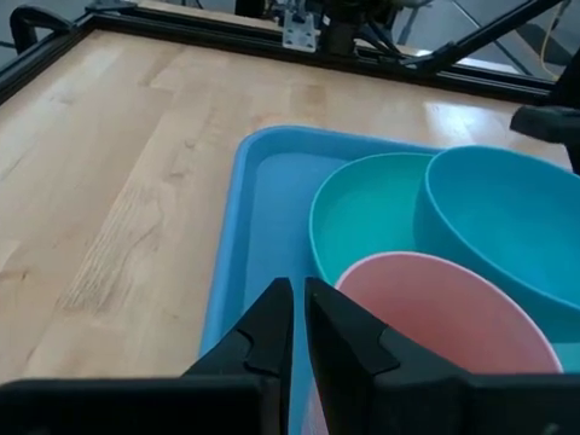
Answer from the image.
Say the depth of point (x=243, y=100). Round it. The depth of point (x=243, y=100) is 48 centimeters.
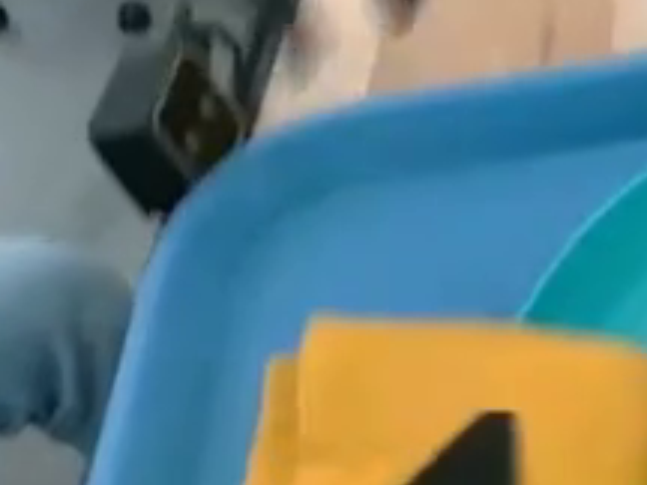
Say the depth of point (x=546, y=124). Round it. The depth of point (x=546, y=124) is 32 centimeters.
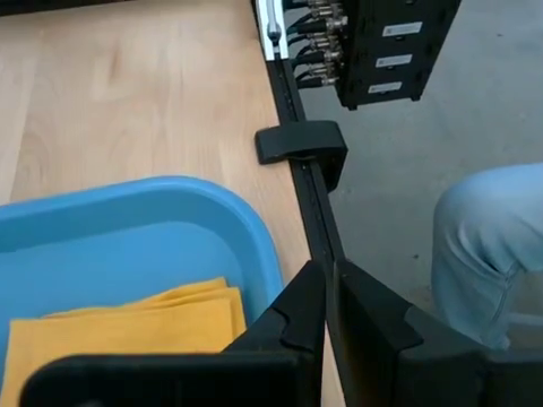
Say the depth of point (x=131, y=226). Round it. The depth of point (x=131, y=226) is 23 centimeters.
